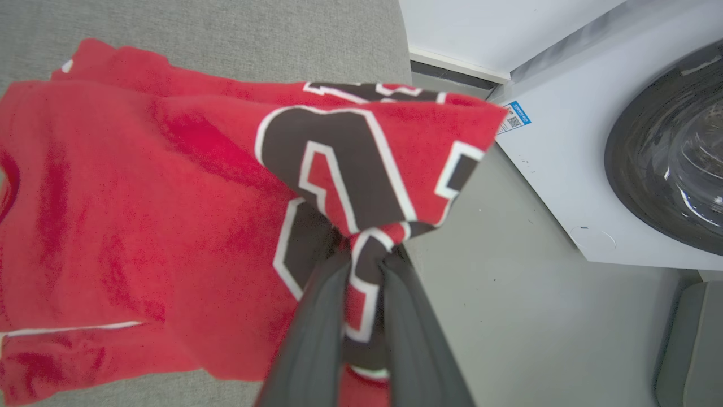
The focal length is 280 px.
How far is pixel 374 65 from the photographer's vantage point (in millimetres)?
243

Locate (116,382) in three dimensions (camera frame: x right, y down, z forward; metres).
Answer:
(-0.129, 0.098, 0.139)

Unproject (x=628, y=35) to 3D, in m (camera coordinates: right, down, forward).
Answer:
(0.502, -0.305, 0.481)

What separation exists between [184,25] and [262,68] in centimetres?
5.3

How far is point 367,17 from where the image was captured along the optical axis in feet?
0.820

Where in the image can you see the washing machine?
(565, 187)

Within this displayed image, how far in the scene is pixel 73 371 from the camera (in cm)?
12.9

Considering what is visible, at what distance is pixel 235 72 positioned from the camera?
0.183m

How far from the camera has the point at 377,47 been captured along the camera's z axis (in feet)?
0.815

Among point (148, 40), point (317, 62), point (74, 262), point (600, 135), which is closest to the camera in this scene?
point (74, 262)

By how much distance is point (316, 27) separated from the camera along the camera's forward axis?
22.0 centimetres

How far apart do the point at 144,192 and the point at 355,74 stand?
0.174 metres

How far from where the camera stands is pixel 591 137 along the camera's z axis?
615mm

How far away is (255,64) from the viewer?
0.624ft

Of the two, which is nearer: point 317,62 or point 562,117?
point 317,62

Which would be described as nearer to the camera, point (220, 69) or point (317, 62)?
point (220, 69)

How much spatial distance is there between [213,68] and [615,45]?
706 mm

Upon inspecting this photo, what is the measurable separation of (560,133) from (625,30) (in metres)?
0.230
